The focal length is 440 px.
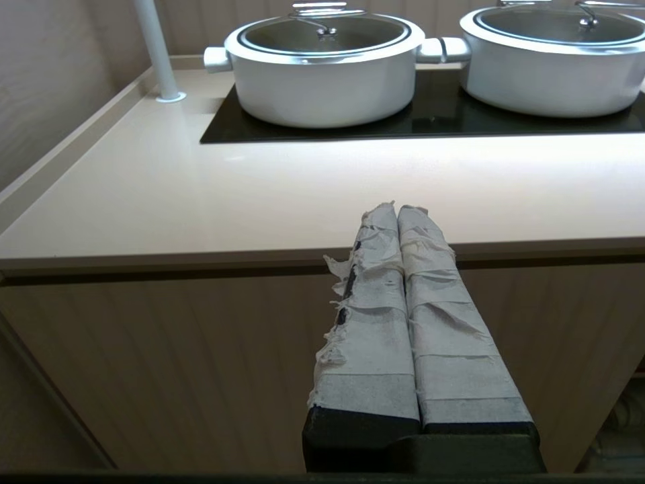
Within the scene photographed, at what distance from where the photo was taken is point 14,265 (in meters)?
0.497

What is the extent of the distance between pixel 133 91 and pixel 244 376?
0.581m

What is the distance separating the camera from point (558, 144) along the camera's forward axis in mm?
635

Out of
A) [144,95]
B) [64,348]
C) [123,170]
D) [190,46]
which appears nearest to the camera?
[64,348]

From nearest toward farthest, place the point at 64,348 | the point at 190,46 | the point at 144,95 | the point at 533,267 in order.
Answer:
the point at 533,267 → the point at 64,348 → the point at 144,95 → the point at 190,46

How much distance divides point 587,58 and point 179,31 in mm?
823

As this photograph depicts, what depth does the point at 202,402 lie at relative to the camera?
62.9cm

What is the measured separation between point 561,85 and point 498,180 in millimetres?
236

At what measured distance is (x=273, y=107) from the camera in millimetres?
704

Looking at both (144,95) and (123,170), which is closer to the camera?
(123,170)

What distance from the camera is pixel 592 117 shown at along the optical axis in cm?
70.7

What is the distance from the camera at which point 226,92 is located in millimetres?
878

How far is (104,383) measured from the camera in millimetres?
608

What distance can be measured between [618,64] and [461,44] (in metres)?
0.251

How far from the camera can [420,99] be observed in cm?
80.5

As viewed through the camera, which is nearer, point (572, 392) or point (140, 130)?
point (572, 392)

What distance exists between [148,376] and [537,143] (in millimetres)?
639

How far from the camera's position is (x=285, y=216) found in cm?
52.4

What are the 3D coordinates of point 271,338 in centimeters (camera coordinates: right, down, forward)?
(-6.2, 11.8, 54.6)

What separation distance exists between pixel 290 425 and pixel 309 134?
44.8cm

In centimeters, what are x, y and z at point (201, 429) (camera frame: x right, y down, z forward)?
(-17.8, 27.9, 67.2)

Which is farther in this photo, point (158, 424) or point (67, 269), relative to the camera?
point (158, 424)

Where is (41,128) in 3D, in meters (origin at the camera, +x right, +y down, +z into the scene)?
(-0.411, -0.167, 0.690)
